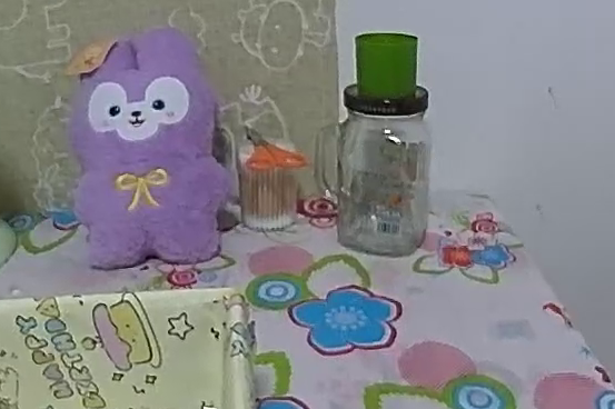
<question>Counting sideways only, which of the green lid or the purple plush toy sits farther from the right side of the frame?</question>
<answer>the purple plush toy</answer>
<question>Is the list [the purple plush toy, the green lid] already sorted by image x from smallest to largest, with x growing rightward?</question>
<answer>yes</answer>
<question>Would a line sliding down from the top of the photo reach the purple plush toy before the green lid?</question>
<answer>no</answer>
<question>If fog creeps into the image from the bottom edge, which of the purple plush toy or the green lid is swallowed first?</question>
<answer>the purple plush toy</answer>
